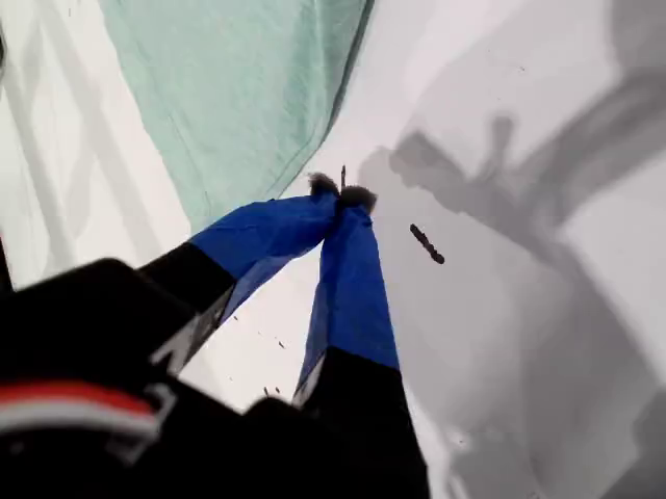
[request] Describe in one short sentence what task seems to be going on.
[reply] The gripper seems to be picking up small dark bits from a white surface.
[request] Estimate how far from the lens the spot at (540,342) is. I need it in cm.
[reply] Roughly 16.6 cm from the viewpoint.
[request] How far is the point at (469,117) from where the picture was taken, in cm?
[reply] 17.2 cm or so.
[request] Can you tell how far the point at (501,385) is from the camera, in cm?
[reply] Roughly 17.8 cm.
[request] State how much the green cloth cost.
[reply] Can't tell from the photo.
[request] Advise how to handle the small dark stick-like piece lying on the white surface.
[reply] Pinch it gently; it may crumble.
[request] The point at (171,151) is how far from the camera, in cm?
[reply] Roughly 30.6 cm.
